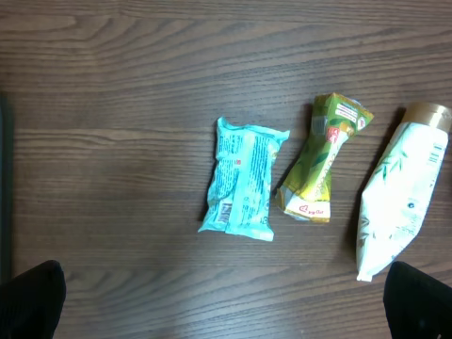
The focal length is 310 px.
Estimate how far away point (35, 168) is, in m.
0.34
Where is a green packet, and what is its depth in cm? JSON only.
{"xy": [341, 117], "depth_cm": 29.6}
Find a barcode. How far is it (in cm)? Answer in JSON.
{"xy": [225, 208], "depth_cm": 33.0}
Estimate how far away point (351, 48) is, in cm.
35.7
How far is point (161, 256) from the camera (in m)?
0.35
